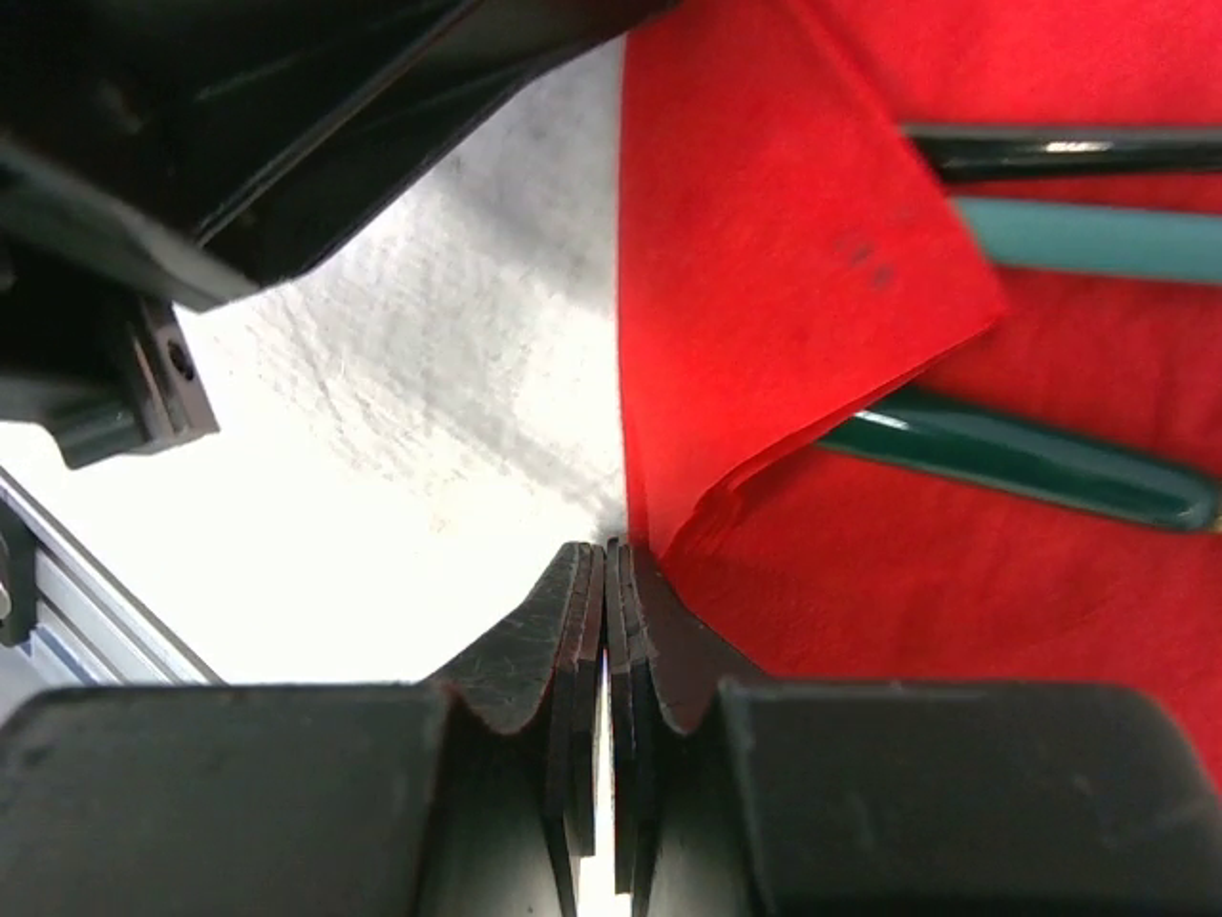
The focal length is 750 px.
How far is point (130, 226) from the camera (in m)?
0.078
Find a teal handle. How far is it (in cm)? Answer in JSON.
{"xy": [923, 430], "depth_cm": 11.3}
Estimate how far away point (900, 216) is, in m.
0.106
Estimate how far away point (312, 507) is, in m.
0.201
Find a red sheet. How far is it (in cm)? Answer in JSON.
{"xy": [799, 272], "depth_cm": 11.3}
